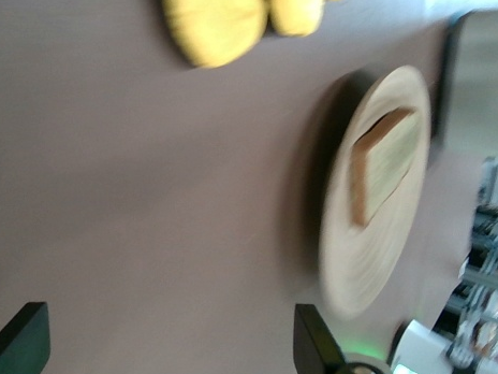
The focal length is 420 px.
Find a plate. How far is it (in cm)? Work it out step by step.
Location: (357, 257)
Opposite edges: (342, 316), (404, 67)
Apparent span = sqrt((404 - 342)^2 + (316 - 67)^2) = 257 px
Real span ≈ 29.1 cm
Depth = focal length * real span / apparent span = 420 * 29.1 / 257 = 47.6 cm
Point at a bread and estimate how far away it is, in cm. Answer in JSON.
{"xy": [383, 153], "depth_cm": 45.2}
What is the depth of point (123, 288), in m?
0.271
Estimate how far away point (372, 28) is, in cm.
47.5
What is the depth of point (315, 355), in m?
0.120
